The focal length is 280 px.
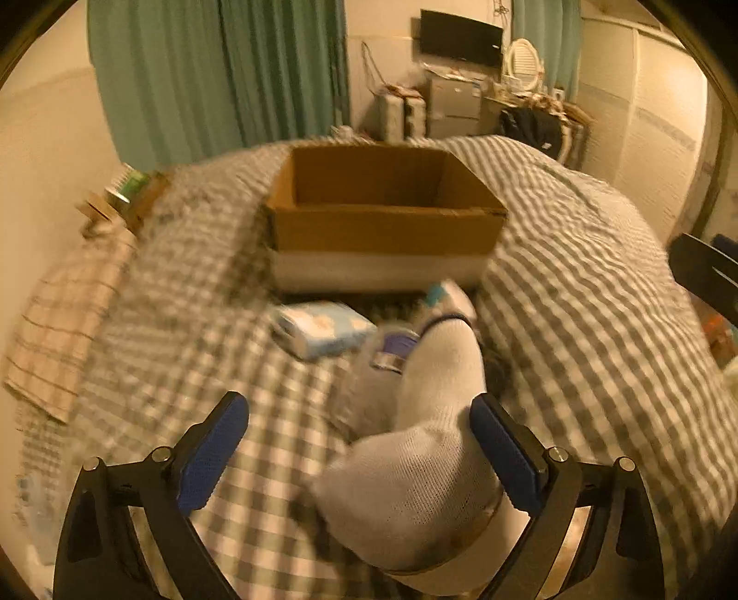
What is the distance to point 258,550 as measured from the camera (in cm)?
9.1

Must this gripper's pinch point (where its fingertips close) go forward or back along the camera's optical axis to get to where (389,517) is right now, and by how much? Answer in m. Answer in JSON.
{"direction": "back", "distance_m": 0.043}

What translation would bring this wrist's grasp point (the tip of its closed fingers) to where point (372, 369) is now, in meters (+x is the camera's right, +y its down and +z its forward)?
(0.009, -0.003, 0.034)

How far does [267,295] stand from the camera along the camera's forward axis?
10.36 inches

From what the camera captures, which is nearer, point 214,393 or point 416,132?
point 214,393

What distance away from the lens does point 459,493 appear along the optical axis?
0.283ft

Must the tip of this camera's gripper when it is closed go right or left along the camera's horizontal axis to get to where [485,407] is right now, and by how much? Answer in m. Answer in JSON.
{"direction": "right", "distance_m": 0.047}

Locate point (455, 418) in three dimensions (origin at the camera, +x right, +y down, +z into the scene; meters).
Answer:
(0.039, 0.041, 0.105)

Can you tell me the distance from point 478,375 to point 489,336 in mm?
110

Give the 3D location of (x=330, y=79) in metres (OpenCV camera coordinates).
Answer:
(-0.222, -1.865, 1.652)

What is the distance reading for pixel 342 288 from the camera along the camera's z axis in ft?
0.867

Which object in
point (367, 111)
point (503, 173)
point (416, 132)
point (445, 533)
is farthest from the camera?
point (367, 111)

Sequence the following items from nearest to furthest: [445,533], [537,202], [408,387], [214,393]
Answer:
[445,533] < [408,387] < [214,393] < [537,202]

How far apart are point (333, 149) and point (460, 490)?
0.373 m

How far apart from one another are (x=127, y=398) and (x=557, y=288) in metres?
0.348

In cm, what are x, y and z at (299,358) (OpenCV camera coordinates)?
(-4.4, 3.2, 20.6)

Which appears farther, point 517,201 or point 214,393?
point 517,201

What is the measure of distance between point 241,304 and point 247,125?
2.297 meters

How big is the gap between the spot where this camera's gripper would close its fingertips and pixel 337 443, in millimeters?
51

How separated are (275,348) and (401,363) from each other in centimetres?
9.6

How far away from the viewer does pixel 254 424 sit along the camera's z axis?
0.490 ft

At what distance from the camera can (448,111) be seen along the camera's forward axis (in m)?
1.561

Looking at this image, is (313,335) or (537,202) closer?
(313,335)

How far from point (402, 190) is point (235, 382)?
1.103 feet

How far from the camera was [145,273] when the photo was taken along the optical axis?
251 mm

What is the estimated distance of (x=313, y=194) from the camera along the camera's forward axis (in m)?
0.367

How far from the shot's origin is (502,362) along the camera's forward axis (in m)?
0.192
